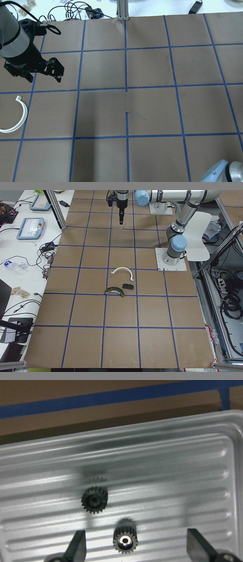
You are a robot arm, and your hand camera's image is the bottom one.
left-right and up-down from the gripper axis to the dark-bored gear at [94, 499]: Left 3.5 cm, then up 3.6 cm
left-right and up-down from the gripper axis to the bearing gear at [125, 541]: Left 0.9 cm, then down 0.2 cm
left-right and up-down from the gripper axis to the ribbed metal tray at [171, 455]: Right 2.9 cm, then up 7.1 cm
